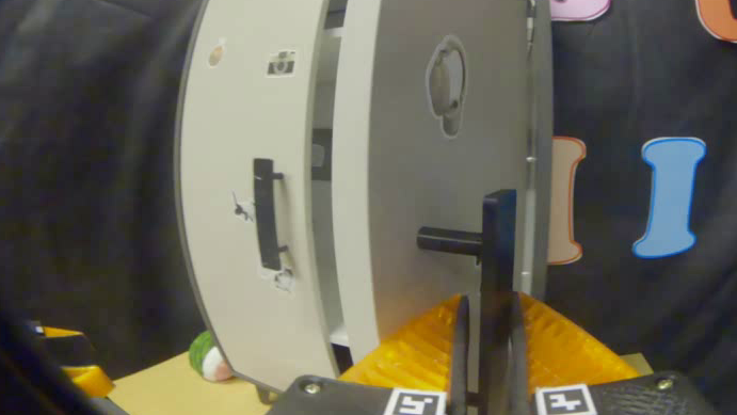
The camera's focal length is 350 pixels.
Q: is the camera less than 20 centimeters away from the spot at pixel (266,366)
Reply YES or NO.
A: NO.
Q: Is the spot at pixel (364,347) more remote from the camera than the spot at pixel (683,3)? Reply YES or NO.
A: NO.
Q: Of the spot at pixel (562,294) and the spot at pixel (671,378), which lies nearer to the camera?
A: Pretty sure it's the spot at pixel (671,378).
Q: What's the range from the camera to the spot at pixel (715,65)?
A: The depth is 34.4 centimeters.
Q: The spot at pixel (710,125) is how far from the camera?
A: It's 38.1 centimeters away.
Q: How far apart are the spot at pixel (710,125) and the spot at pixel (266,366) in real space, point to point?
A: About 89.9 centimeters apart.
